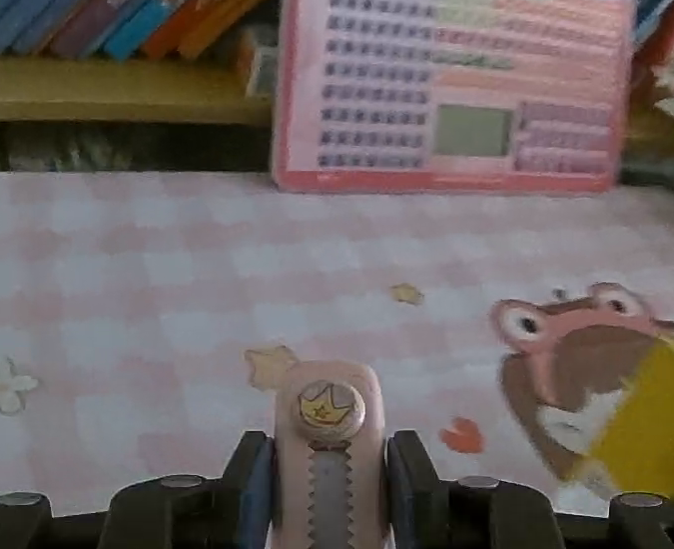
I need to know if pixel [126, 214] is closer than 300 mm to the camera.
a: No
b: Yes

a

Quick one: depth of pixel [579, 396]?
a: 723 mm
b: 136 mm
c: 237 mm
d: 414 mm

d

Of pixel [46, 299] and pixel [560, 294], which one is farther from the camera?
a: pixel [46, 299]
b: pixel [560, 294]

b

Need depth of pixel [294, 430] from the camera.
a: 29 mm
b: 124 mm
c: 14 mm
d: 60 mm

b

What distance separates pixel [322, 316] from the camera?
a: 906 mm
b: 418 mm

b

